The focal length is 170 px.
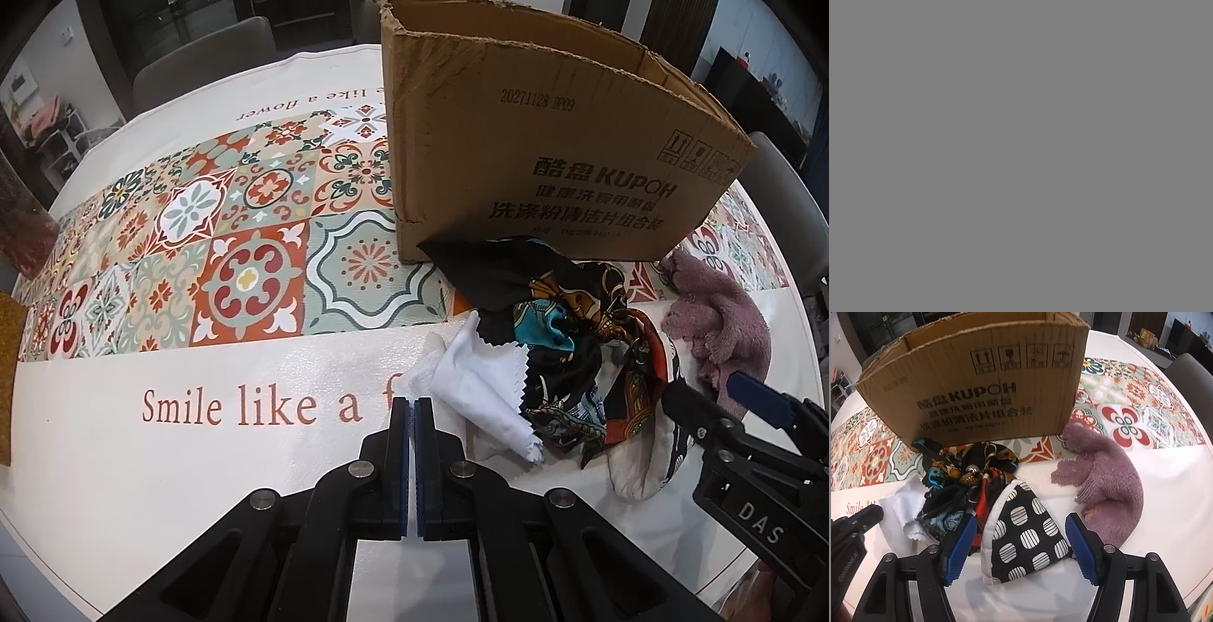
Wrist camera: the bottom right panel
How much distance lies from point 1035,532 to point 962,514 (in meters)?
0.075

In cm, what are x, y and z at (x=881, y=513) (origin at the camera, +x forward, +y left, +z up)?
(13.0, 15.8, -5.0)

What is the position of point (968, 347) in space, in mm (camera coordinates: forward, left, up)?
(97, 40, 92)

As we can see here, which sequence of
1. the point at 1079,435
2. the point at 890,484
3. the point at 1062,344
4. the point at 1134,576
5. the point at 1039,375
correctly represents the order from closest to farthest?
the point at 1134,576 < the point at 1062,344 < the point at 1039,375 < the point at 1079,435 < the point at 890,484

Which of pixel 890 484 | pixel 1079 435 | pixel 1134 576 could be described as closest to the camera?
pixel 1134 576

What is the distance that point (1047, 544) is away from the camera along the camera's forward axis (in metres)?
0.142

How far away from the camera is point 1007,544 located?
13.0 centimetres

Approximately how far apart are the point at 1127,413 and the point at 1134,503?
0.202 metres

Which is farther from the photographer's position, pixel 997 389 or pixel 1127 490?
pixel 997 389

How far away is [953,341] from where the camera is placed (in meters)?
0.090

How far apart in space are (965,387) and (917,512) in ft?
0.437

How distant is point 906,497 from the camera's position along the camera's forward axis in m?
0.147

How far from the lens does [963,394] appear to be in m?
0.141

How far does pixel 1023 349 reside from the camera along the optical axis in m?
0.106

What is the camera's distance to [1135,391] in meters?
0.276

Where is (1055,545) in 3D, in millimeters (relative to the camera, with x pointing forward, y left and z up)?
(144, -32, -75)

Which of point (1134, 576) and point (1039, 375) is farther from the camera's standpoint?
point (1039, 375)

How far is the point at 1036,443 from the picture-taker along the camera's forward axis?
0.725ft

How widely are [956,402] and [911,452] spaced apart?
146 millimetres

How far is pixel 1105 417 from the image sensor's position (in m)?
0.239

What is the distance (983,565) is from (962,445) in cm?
16.3

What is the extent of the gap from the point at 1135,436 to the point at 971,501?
258mm
